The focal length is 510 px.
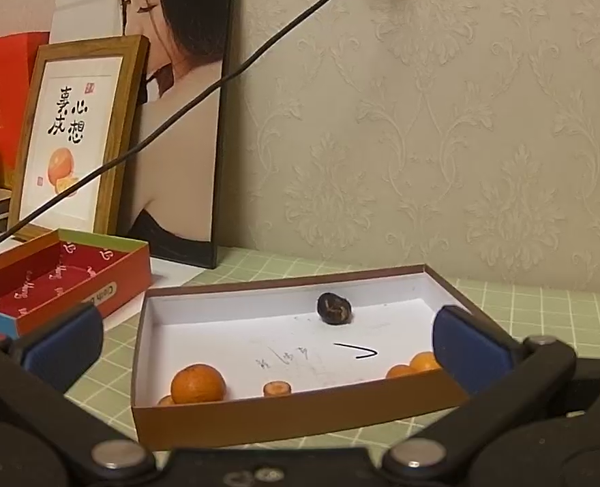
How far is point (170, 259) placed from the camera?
73.4 centimetres

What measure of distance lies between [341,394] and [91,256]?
1.483ft

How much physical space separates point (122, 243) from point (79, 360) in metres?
0.555

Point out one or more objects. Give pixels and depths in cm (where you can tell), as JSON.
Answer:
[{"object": "orange slice", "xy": [277, 388]}, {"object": "black cable", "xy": [283, 33]}, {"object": "dark round fruit", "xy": [333, 308], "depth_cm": 55.1}, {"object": "white floor", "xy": [256, 322], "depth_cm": 56.1}]

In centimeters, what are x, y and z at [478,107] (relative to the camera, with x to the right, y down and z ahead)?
(23.1, -16.9, 60.7)

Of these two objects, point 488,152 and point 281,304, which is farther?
point 488,152

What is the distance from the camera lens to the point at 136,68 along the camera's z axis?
0.693 meters

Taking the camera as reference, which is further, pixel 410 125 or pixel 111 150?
pixel 111 150

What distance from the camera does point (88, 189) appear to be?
2.356ft

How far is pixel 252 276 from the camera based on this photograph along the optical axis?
2.273ft

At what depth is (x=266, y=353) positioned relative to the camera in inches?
19.72

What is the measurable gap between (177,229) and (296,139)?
215 mm

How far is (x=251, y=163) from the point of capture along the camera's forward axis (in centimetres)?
75.3

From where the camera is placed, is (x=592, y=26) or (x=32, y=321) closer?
(x=32, y=321)

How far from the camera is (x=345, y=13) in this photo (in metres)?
0.629

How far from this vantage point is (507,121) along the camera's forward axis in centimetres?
59.8

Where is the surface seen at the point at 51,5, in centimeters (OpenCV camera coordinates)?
(-47.8, -44.9, 81.3)

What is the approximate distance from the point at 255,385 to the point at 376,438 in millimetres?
124
